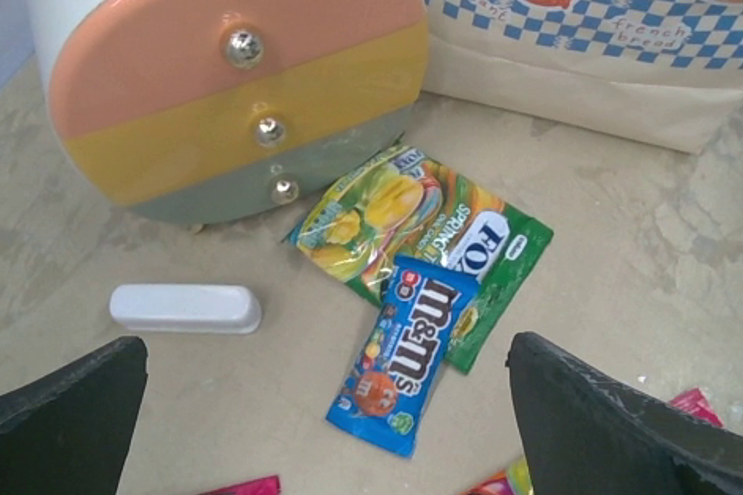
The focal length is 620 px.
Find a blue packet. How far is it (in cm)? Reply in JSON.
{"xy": [380, 401], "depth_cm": 43.3}
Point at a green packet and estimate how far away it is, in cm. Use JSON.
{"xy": [406, 204], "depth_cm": 47.0}
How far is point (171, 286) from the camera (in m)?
0.44
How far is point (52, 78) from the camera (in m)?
0.30
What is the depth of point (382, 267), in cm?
46.4
